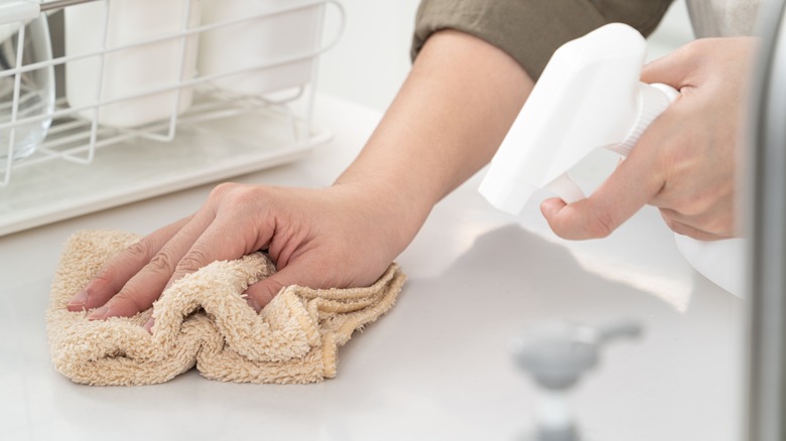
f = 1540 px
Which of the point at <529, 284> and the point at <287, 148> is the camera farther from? point at <287, 148>
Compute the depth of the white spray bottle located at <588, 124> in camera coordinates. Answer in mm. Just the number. 718
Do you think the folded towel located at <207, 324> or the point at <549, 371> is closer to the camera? point at <549, 371>
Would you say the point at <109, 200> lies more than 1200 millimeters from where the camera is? No.
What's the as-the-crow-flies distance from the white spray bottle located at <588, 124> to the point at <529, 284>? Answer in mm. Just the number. 223
